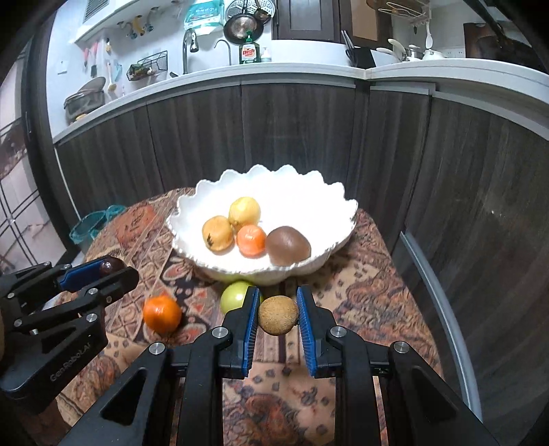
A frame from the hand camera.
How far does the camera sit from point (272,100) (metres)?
0.621

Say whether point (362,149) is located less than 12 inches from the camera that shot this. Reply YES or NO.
NO

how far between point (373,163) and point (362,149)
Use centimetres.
12.1

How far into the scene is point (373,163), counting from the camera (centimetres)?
61.0

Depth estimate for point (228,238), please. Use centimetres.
30.3

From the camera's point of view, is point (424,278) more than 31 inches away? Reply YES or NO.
NO

